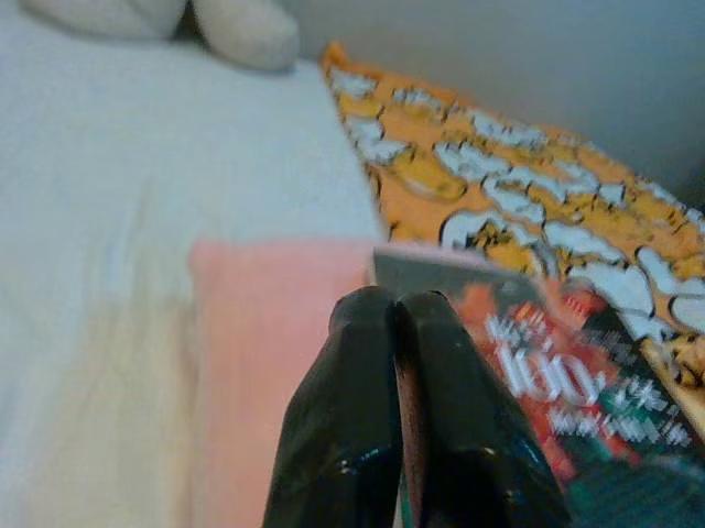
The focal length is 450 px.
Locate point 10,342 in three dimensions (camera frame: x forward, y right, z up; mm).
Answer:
(282, -220, -50)

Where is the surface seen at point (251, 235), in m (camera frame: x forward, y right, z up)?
(0.447, -0.105, 0.029)

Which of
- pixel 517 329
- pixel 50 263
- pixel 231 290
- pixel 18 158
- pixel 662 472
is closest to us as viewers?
pixel 662 472

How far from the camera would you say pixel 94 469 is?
24.1 centimetres

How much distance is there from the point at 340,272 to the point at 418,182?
17.34 inches

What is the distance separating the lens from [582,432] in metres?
0.18

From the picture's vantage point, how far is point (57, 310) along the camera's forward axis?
12.23 inches

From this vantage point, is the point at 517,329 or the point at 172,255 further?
the point at 172,255

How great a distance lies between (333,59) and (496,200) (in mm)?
588

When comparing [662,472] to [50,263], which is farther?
[50,263]

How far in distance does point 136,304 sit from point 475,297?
25.3cm

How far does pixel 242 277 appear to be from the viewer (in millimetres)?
266

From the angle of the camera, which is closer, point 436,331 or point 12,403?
point 436,331

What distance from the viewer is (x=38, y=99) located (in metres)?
0.53

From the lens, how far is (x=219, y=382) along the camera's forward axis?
225 millimetres

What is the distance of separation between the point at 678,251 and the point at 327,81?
2.328 ft

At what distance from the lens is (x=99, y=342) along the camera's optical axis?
11.88 inches

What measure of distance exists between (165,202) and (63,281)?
13.9cm

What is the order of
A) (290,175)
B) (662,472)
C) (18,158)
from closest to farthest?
(662,472) → (18,158) → (290,175)

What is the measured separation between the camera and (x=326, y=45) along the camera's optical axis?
40.84 inches

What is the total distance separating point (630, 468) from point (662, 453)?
0.02 metres

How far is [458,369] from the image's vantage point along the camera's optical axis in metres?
0.07

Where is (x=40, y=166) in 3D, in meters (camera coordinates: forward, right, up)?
(0.431, -0.308, 0.096)
